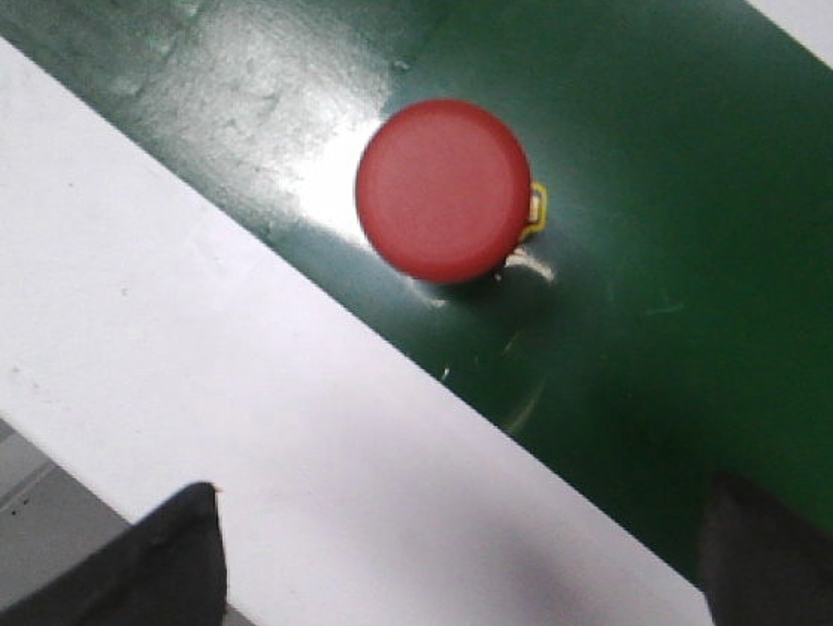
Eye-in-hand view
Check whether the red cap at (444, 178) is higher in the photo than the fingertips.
yep

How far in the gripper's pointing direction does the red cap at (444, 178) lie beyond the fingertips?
0.061 metres

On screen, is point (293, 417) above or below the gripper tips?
above

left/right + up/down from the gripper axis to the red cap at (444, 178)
left by 0.007 metres / up by 0.047 metres

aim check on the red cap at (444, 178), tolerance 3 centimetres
nope

